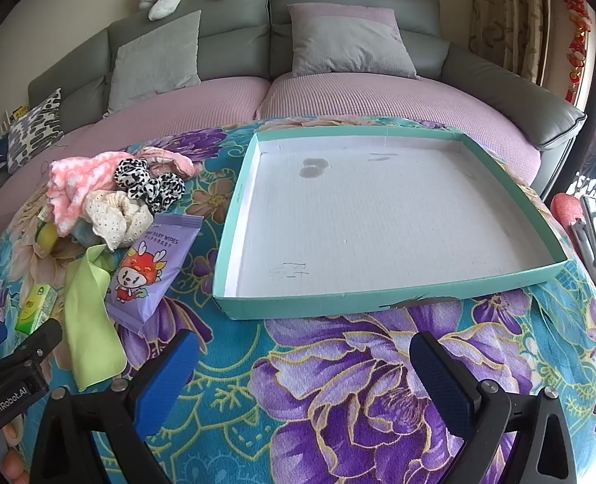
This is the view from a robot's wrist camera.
Question: Give me the depth of the empty teal tray at x=379, y=296. Use meters. Leave out the unit.
Answer: 0.14

Question: Give me the depth of the point at x=154, y=427. Use meters. Leave out the unit.
Answer: 0.06

Question: Give me the depth of the point at x=266, y=159. Use meters. Leave out the unit.
Answer: 0.30

Question: Give me the depth of the leopard scrunchie at x=148, y=183. Use meters. Leave out the unit.
Answer: 0.22

Question: Give me the depth of the point at x=210, y=308. Use meters. Leave out the unit.
Answer: 0.18

Question: Give me the depth of the point at x=454, y=310. Use meters. Leave out the unit.
Answer: 0.16

